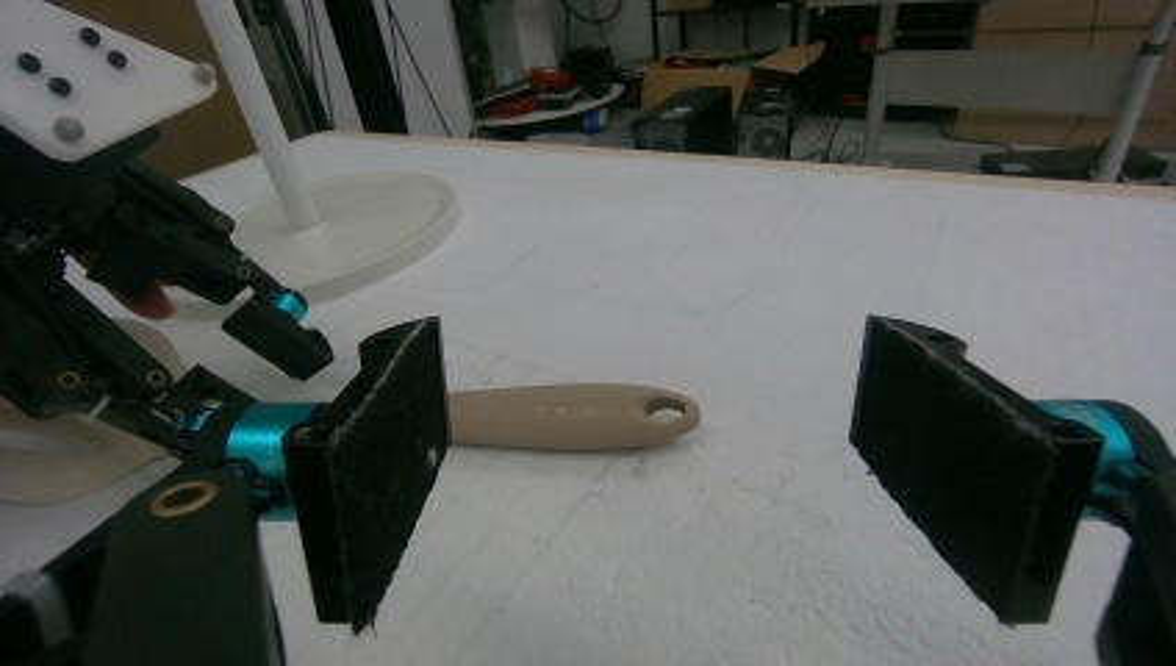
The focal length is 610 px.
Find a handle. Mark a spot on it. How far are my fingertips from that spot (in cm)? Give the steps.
Where the fingertips would meet: pixel (635, 367), depth: about 11.2 cm
Handle: pixel (564, 417), depth: about 20.7 cm
Ahead = object depth - fingertip depth = 20.7 - 11.2 = 9.5 cm
Right of the fingertips: about -1.7 cm
Down from the fingertips: about 2.3 cm
Distance = sqrt(ahead^2 + right^2 + down^2) = sqrt(9.5^2 + (-1.7)^2 + 2.3^2) = 9.9 cm
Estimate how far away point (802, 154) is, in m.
2.161
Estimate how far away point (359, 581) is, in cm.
6.9
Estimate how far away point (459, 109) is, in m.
2.414
